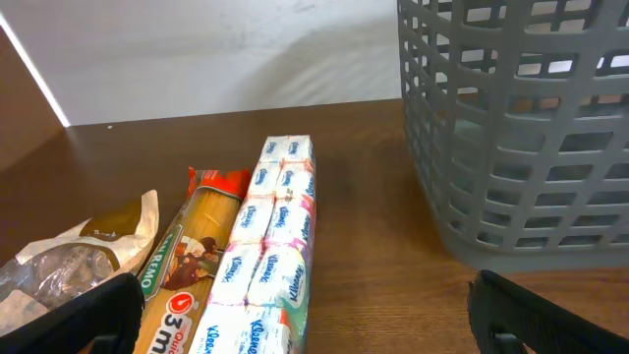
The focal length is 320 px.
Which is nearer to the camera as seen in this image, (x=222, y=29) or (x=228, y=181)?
(x=228, y=181)

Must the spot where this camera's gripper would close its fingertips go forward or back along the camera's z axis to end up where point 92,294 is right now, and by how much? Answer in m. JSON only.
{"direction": "back", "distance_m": 0.022}

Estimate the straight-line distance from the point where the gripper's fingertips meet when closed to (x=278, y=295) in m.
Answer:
0.117

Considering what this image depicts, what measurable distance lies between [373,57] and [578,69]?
41.5 centimetres

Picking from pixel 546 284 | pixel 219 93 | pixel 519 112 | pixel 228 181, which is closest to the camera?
pixel 519 112

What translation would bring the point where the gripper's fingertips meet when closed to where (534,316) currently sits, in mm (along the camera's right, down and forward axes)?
(49, -3, -26)

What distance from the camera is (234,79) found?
58.2cm

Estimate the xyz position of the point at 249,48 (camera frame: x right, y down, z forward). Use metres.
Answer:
(-0.116, -0.223, 0.550)

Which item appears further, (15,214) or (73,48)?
(73,48)

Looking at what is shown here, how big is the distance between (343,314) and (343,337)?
2.0 centimetres

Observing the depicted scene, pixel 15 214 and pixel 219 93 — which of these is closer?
pixel 15 214

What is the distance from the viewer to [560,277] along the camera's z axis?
266 mm

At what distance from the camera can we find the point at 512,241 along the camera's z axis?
0.273m

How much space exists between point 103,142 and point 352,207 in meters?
0.479

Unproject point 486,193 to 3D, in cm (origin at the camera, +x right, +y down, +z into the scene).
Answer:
(13.1, 1.2, 24.5)

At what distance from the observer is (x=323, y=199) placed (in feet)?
1.252

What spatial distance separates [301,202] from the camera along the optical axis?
0.908 ft

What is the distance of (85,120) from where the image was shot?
2.087 feet

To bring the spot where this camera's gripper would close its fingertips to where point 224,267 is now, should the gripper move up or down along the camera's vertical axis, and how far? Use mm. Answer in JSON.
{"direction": "down", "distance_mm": 29}

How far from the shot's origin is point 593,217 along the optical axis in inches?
10.26

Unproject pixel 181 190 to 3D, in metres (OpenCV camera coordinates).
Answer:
(-0.180, 0.016, 0.425)

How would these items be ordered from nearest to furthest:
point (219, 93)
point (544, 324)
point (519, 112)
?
point (544, 324)
point (519, 112)
point (219, 93)

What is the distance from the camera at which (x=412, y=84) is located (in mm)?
317

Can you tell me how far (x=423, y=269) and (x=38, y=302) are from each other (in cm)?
32.3

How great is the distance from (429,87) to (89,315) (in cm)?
25.9

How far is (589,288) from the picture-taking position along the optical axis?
0.840ft

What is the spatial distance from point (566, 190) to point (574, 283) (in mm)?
92
